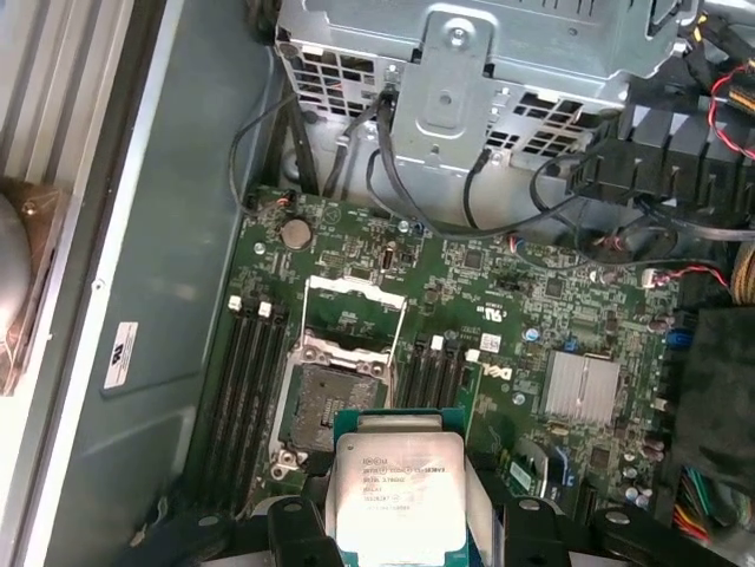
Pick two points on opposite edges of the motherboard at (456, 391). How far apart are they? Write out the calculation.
Actual size ≈ 30.6 cm
Endpoints: (214, 343), (654, 432)
Size in the image = sqrt((654 - 214)^2 + (432 - 343)^2) = 449 px
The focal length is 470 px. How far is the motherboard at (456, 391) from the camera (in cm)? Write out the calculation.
Depth = focal length * actual size / size in the image = 470 * 30.6 / 449 = 32.0 cm
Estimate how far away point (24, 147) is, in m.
0.357
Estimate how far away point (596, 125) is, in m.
0.274
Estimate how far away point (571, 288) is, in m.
0.320
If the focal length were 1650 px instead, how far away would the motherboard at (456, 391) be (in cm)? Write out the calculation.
Depth = focal length * actual size / size in the image = 1650 * 30.6 / 449 = 112.4 cm
